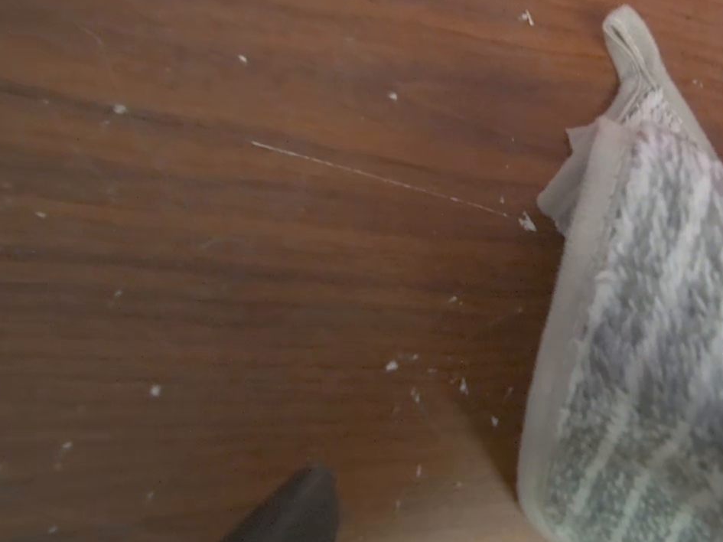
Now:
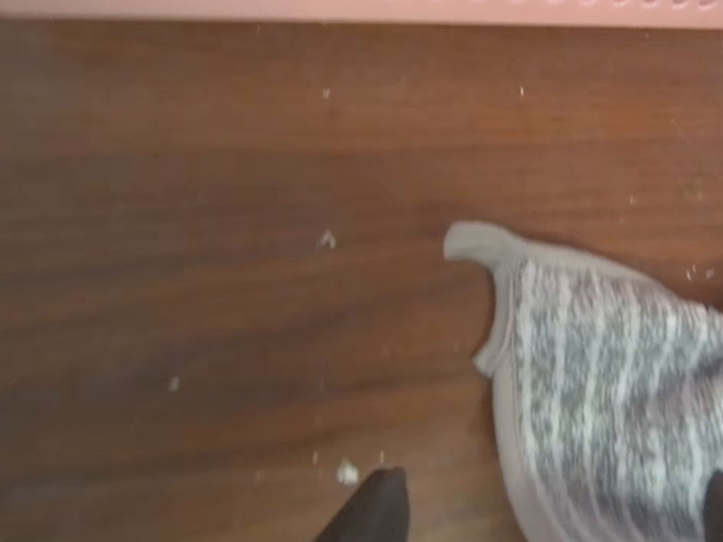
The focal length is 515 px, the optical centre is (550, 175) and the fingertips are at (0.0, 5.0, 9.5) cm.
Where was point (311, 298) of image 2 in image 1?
[509, 63]
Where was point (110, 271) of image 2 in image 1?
out of view
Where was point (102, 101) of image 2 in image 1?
out of view
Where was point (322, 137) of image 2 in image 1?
out of view
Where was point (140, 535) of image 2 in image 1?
[355, 214]
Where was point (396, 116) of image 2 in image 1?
out of view
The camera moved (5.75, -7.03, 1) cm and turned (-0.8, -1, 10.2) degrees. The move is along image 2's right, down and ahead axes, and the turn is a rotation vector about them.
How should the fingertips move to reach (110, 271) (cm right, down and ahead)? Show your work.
In image 1: out of view, so can't triangulate
Depth by eye: about 14.6 cm
Right of the camera: about -12.5 cm
Down from the camera: about 2.5 cm
Offset = (right, down, depth) - fingertips = (-12.5, 2.5, 14.6) - (0.0, 5.0, 9.5) = (-12.5, -2.5, 5.1) cm
Is that point where the fingertips would close? no
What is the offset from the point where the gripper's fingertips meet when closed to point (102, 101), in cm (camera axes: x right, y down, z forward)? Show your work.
In image 1: out of view, so can't triangulate
Depth by eye: about 15.4 cm
Right of the camera = (x - centre x) * depth / focal length = (102 - 550) * 15.4 / 515 = -13.4 cm
Down from the camera = (y - centre y) * depth / focal length = (101 - 175) * 15.4 / 515 = -2.2 cm
Offset = (right, down, depth) - fingertips = (-13.4, -2.2, 15.4) - (0.0, 5.0, 9.5) = (-13.4, -7.2, 5.9) cm
Is that point where the fingertips would close? no
